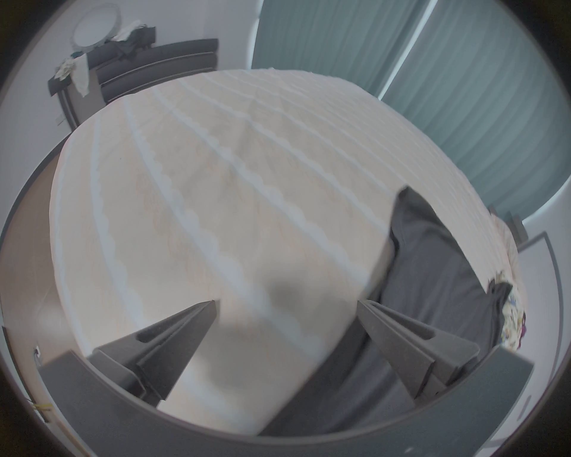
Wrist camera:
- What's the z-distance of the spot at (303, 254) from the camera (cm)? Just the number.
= 12.9
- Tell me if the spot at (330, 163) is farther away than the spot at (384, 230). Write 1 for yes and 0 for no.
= 1
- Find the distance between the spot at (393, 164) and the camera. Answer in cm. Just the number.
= 25.6
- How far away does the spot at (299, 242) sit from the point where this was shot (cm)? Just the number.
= 13.4
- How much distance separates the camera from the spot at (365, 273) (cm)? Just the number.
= 13.4
